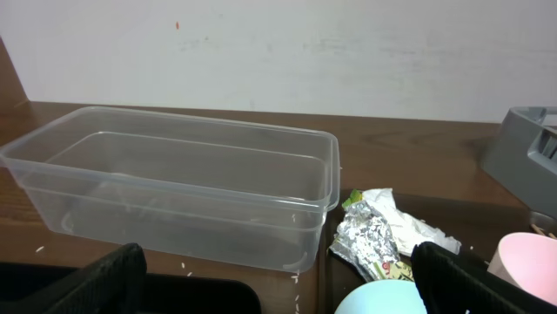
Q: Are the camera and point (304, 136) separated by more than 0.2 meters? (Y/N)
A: Y
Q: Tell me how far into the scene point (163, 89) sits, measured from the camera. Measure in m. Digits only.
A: 0.601
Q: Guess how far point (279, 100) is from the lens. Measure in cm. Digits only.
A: 61.0
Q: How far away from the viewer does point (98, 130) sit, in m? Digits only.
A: 0.367
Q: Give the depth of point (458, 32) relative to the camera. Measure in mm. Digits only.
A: 531
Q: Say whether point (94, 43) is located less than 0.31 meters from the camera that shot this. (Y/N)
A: N
